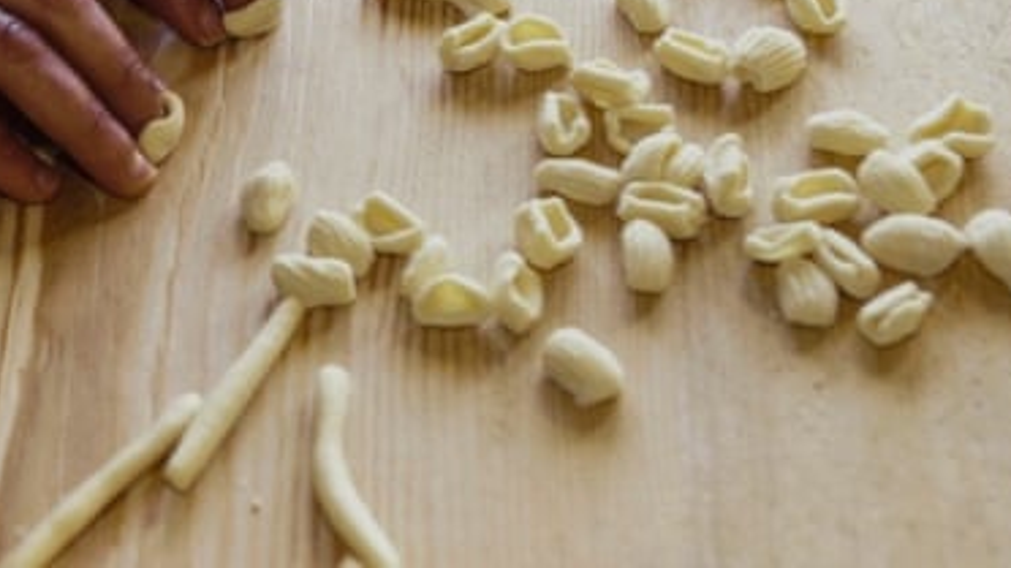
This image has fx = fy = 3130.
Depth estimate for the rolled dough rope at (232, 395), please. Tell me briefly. Roughly 34.3 inches.
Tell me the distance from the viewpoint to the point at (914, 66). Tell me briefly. Around 37.5 inches.
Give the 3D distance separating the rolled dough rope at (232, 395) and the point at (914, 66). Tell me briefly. Around 9.4 inches.
